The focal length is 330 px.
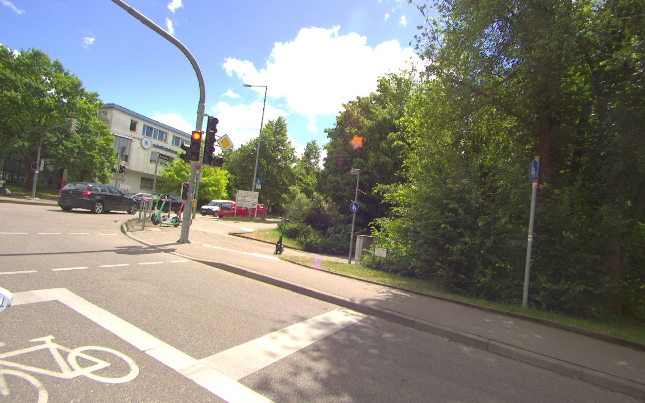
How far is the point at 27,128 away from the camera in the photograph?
26.9 m

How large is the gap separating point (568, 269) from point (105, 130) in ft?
132

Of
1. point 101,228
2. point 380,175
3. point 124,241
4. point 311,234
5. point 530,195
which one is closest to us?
point 530,195

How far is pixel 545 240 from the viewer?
705 cm

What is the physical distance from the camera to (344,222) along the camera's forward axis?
894 inches

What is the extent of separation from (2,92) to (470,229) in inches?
1643

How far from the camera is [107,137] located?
32.8 m

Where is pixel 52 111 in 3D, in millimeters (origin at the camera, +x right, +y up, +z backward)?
(-23630, 8317, -28824)

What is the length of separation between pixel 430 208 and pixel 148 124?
142 feet

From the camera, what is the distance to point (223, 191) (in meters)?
45.9

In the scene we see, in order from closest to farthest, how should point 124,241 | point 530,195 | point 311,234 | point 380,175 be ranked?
point 530,195 < point 124,241 < point 311,234 < point 380,175

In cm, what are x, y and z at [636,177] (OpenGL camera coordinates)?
(724, 75, -767)

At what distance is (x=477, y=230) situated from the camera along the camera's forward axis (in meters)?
7.77

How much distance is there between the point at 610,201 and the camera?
7.98 meters

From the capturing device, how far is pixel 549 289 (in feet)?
23.4

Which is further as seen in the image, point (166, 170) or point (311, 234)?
point (166, 170)

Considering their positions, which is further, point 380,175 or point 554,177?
point 380,175

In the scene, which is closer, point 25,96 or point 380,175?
point 380,175

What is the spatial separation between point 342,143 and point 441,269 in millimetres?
16964

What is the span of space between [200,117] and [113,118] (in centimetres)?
3561

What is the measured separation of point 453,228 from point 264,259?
16.2 feet

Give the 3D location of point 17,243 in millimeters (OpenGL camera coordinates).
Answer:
(-6443, -672, -6971)

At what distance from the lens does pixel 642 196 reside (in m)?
8.06
